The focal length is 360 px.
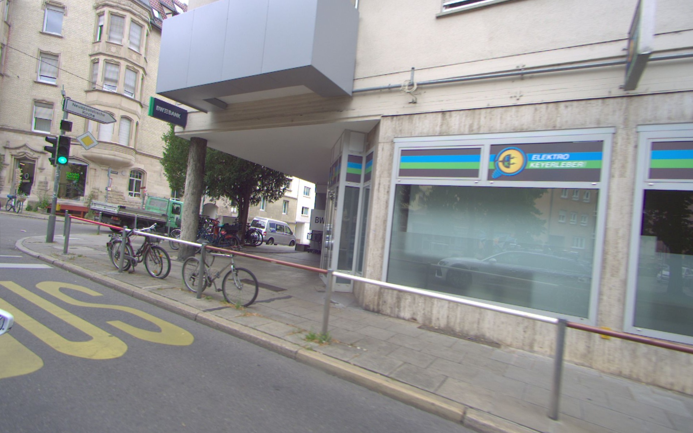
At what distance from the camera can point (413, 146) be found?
629 cm

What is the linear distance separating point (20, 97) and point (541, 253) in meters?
32.7

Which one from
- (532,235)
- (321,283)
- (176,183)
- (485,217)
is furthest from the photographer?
(176,183)

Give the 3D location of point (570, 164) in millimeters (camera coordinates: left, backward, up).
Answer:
(-3184, -5094, 851)

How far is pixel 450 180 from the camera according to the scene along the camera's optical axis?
233 inches

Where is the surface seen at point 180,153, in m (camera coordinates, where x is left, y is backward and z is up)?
(6.45, -13.70, 2.67)

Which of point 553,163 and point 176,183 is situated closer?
point 553,163

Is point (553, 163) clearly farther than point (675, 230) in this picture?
No

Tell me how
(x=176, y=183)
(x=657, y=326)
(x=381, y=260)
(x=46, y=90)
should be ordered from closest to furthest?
(x=657, y=326)
(x=381, y=260)
(x=176, y=183)
(x=46, y=90)

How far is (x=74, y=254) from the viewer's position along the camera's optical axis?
8703mm

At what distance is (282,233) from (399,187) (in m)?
23.7

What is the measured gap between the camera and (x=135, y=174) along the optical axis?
99.1 feet

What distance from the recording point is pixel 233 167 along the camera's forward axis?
14056mm

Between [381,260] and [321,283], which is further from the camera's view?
[321,283]

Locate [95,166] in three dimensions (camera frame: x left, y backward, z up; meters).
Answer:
(18.23, -25.68, 4.12)

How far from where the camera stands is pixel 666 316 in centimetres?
455

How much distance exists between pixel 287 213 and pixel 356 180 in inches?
1632

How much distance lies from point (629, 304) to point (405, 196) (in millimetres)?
3781

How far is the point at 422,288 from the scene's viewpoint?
6072mm

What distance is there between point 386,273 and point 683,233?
763cm

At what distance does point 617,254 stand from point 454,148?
8.87 feet

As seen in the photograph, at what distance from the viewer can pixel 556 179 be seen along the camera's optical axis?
5176 millimetres

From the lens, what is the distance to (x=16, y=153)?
24.1 meters
